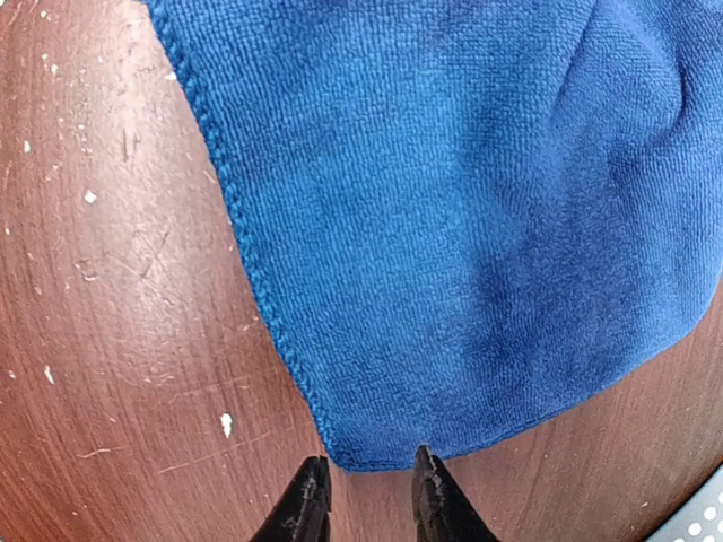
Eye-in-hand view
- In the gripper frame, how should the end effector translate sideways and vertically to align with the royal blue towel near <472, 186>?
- Move 2.5cm to the right and 6.8cm up.
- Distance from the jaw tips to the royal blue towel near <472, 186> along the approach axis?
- Something like 3.3cm.
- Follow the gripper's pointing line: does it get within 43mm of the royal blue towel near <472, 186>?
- Nope.
